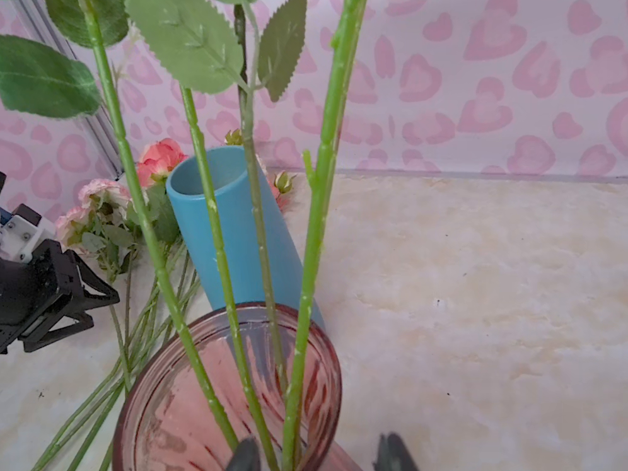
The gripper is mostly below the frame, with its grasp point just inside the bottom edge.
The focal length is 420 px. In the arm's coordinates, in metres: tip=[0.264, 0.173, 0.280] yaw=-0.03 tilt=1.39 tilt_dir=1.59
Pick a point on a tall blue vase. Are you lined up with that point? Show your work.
Tall blue vase: at (238, 217)
Going straight down, the gripper lands: below the picture
Offset right in the picture ≈ -0.075 m
Offset up in the picture ≈ 0.204 m
Picture right, in the arm's axes = (cos(yaw), sin(yaw)) = (cos(-0.03), sin(-0.03)) = (1.000, -0.030)
Picture up, in the arm's axes = (-sin(yaw), cos(yaw)) = (0.030, 1.000)
Move = offset right * picture right + offset up * picture up = -0.075 * (1.000, -0.030) + 0.204 * (0.030, 1.000) = (-0.069, 0.206) m
Goal = tip + move = (0.264, 0.173) + (-0.069, 0.206) = (0.195, 0.379) m
Distance to move = sqrt((-0.069)^2 + 0.206^2) = 0.217 m
Lined up (within 0.02 m)? 0.217 >= 0.02, so no
